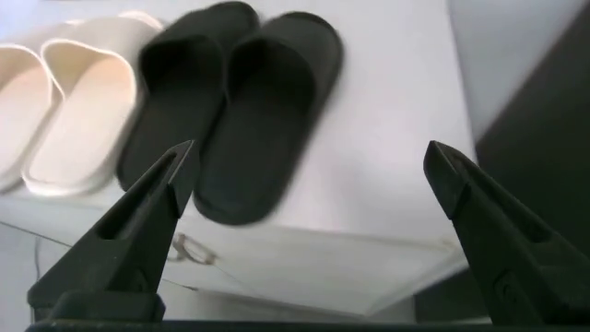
Q1. Tell me the distance from the viewpoint to pixel column 149, row 76.
A1. 32.2 cm

Q2. Please report the distance between the lens and pixel column 180, row 94.
A2. 31.6 cm

Q3. Estimate depth: pixel column 168, row 137.
A3. 29.8 cm

Q4. Looking at this photo, is pixel column 272, row 163 farther from the camera than pixel column 167, row 57? Return a boolean.
A4. false

Q5. In three-dimensional space, how far apart are pixel column 168, row 137 and pixel column 17, row 191?
A5. 15.3 cm

